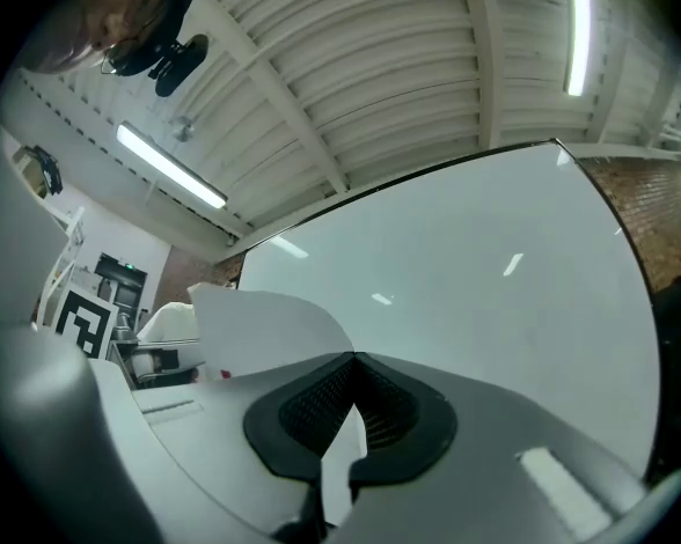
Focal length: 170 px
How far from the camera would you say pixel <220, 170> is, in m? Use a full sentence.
Pixel <220, 170> is at a depth of 1.455 metres.
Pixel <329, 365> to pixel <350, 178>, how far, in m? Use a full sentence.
Measured point to point, pixel <329, 365> and pixel <350, 178> are 1.877 metres apart.
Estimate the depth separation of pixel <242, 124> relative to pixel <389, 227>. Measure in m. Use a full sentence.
Pixel <242, 124> is farther from the camera than pixel <389, 227> by 0.711 metres.
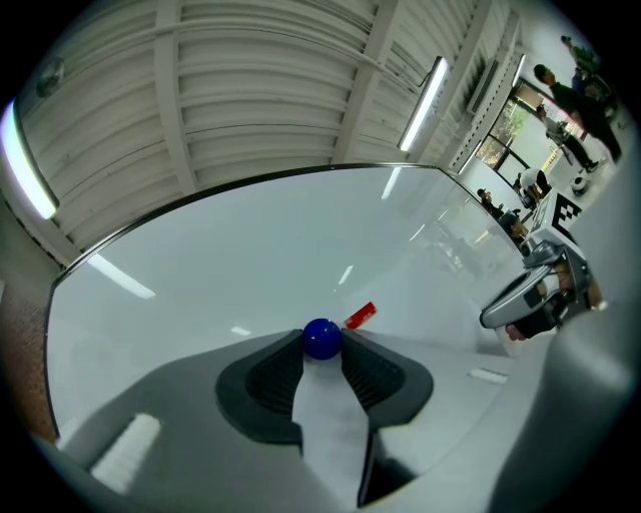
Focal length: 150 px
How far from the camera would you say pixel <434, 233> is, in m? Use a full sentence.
Pixel <434, 233> is at a depth of 0.197 metres.
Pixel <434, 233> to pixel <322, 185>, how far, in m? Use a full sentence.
Measured point to point, pixel <434, 233> and pixel <322, 185> are 0.183 metres apart.
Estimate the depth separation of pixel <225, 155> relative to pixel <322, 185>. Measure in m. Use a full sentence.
Pixel <225, 155> is farther from the camera than pixel <322, 185> by 0.764 metres.
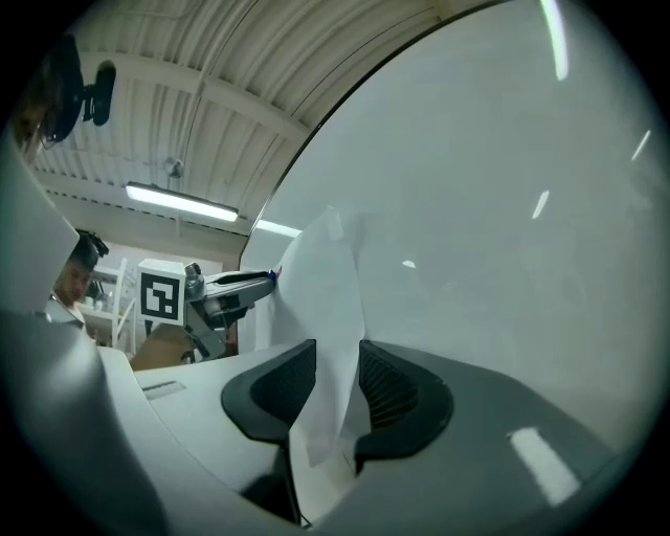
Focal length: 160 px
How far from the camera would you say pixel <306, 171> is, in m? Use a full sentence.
Pixel <306, 171> is at a depth of 0.225 metres.
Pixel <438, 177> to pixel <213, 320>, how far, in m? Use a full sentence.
Measured point to point, pixel <438, 177> and pixel <213, 320> are 0.298 metres apart.
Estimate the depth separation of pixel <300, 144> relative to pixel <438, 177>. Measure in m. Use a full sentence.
Pixel <300, 144> is farther from the camera than pixel <438, 177> by 1.046 metres.
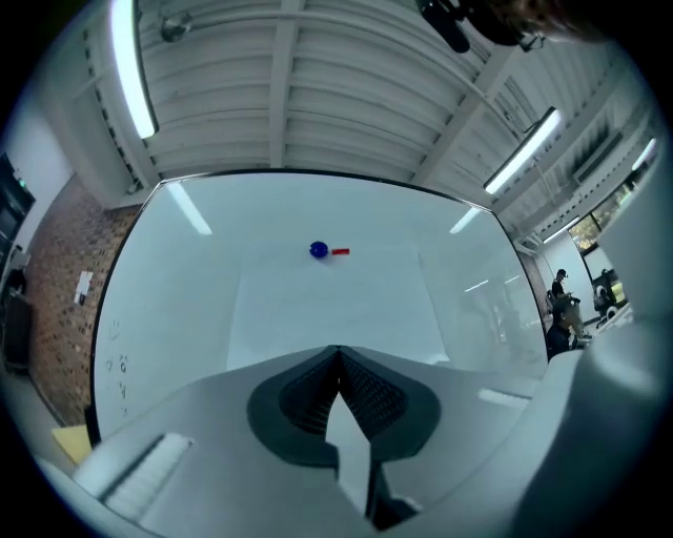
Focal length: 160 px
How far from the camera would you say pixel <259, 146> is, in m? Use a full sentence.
Pixel <259, 146> is at a depth of 1.141 metres.
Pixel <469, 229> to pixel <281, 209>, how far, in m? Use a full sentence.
Measured point to point, pixel <469, 229> and pixel <281, 209> are 0.471 metres apart.
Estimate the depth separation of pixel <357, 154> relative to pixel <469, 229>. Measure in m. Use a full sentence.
Pixel <357, 154> is farther from the camera than pixel <469, 229> by 0.965 metres.
